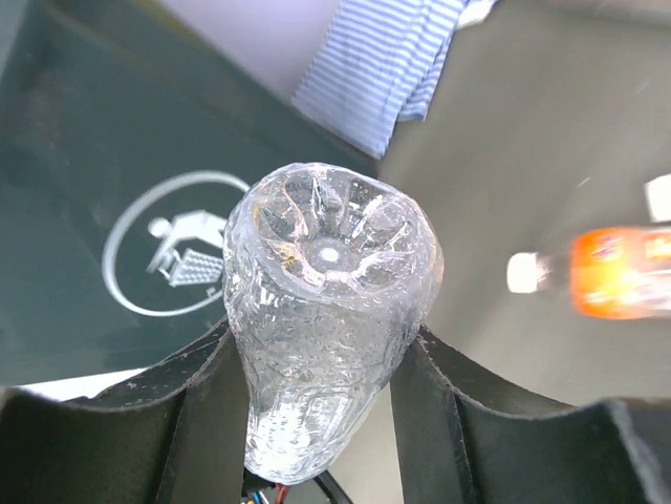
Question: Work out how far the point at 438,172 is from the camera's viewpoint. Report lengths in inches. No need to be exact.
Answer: about 17 in

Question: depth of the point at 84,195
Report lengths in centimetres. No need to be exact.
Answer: about 24 cm

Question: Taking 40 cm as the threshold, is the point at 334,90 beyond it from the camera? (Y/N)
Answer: Y

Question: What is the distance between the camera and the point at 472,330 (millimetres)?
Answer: about 374 mm

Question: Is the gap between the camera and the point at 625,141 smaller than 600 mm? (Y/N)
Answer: Y

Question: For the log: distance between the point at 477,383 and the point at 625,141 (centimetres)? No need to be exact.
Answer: about 34 cm

